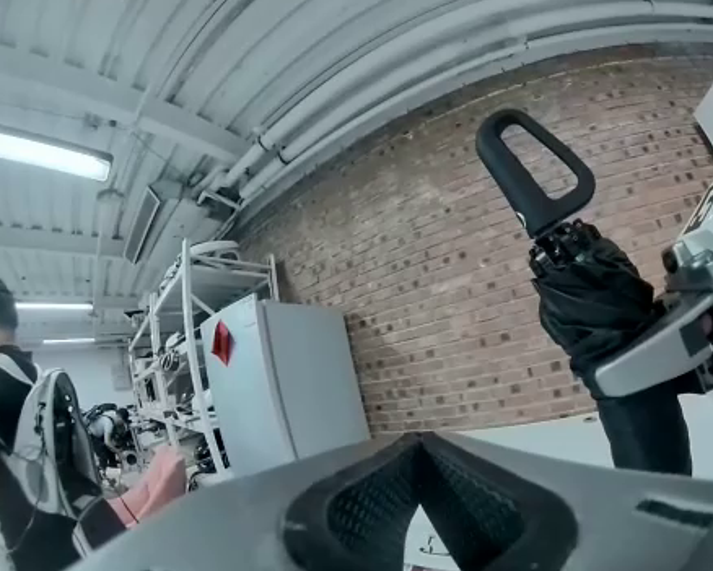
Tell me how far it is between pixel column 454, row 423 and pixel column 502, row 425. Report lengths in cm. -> Just about 23.0 cm.
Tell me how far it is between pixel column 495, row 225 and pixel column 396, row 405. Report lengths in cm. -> Just about 104.7 cm.
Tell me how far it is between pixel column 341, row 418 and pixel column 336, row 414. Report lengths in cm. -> Just about 4.2 cm.
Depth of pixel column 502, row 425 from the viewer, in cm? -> 87.1 cm, roughly.
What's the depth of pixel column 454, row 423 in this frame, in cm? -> Estimated at 100.5 cm.
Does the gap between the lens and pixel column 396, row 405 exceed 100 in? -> No.
